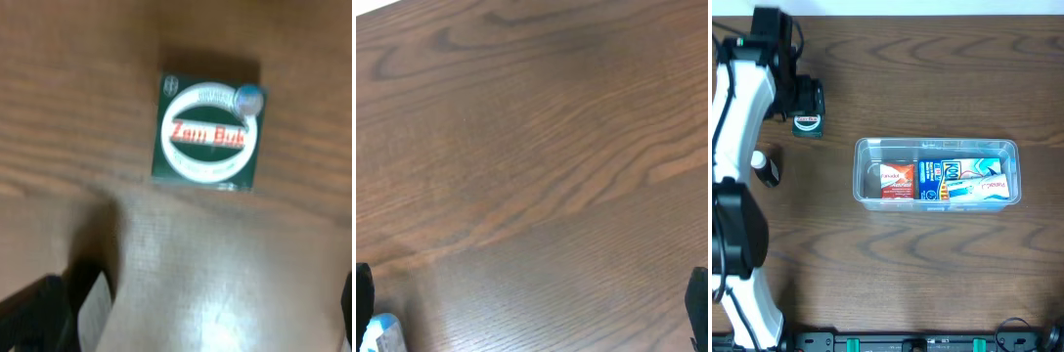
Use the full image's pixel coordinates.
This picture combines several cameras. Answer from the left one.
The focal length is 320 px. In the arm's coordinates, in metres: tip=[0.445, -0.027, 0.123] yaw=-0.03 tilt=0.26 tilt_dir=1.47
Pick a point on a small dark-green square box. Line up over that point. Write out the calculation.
Small dark-green square box: at (209, 132)
Going straight down, the gripper lands at: (192, 188)
Error right in the picture ≈ 0.010 m
Error up in the picture ≈ 0.040 m
Picture right, in the arm's axes = (cos(yaw), sin(yaw)) = (cos(-0.03), sin(-0.03)) = (1.000, -0.030)
Picture up, in the arm's axes = (-sin(yaw), cos(yaw)) = (0.030, 1.000)
Move = error right × picture right + error up × picture up = 0.010 × (1.000, -0.030) + 0.040 × (0.030, 1.000) = (0.011, 0.040) m
Target = tip + move = (0.445, -0.027) + (0.011, 0.040) = (0.456, 0.013) m
Length of the move = √(0.011² + 0.040²) = 0.041 m
Already lined up (within 0.02 m)? 0.041 ≥ 0.02, so no
